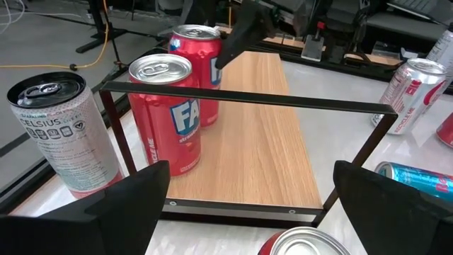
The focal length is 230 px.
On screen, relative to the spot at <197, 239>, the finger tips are higher.
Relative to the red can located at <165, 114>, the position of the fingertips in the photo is lower.
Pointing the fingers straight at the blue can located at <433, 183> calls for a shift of 9.4 inches right and 3.9 inches down.
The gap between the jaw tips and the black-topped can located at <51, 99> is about 6.6 inches.
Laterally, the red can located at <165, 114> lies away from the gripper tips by 2.5 inches left.
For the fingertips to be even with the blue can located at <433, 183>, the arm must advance 5.5 inches.
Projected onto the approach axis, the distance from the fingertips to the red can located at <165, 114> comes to 3.6 inches.
